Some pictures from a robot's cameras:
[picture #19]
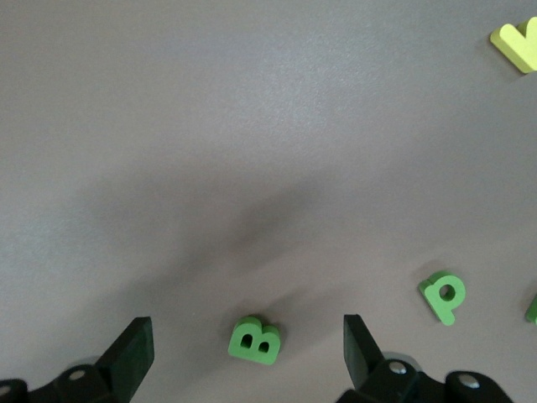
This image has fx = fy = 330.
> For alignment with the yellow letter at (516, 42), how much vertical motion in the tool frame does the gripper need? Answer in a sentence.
The TCP, moving up or down in the tool frame to center on the yellow letter at (516, 42), needs to go 147 millimeters up.
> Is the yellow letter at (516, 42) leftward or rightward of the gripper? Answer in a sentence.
To center on the yellow letter at (516, 42), the arm must translate right.
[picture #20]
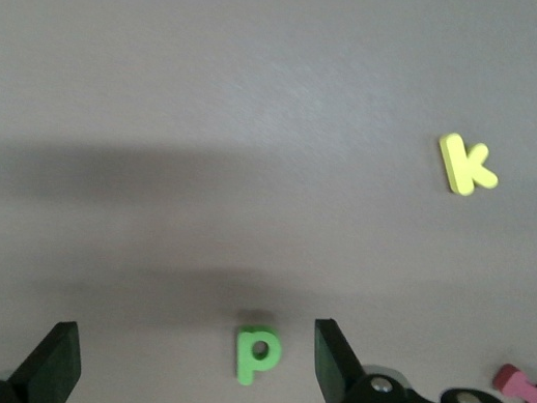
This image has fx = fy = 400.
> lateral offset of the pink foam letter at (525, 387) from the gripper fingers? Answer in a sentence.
Compared with the fingertips, the pink foam letter at (525, 387) sits off to the side by 183 millimeters to the right.
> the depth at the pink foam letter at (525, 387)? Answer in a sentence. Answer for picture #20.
The camera's distance to the pink foam letter at (525, 387) comes out to 227 millimeters.
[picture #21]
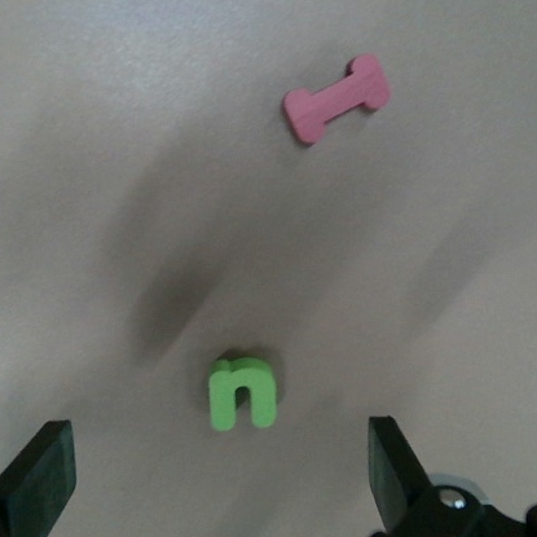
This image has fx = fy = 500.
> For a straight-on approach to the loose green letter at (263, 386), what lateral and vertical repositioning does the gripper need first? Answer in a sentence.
The planar move that aligns the end effector with the loose green letter at (263, 386) is 14 millimeters to the right and 9 millimeters up.
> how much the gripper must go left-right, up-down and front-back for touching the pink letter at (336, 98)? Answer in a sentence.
Relative to the jaws and in their own frame, the pink letter at (336, 98) is 36 millimeters to the right, 105 millimeters up and 3 millimeters forward.
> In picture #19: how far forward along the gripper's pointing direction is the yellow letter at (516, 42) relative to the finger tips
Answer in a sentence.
In the gripper's forward direction, the gap from the tips to the yellow letter at (516, 42) measures 34 millimeters.
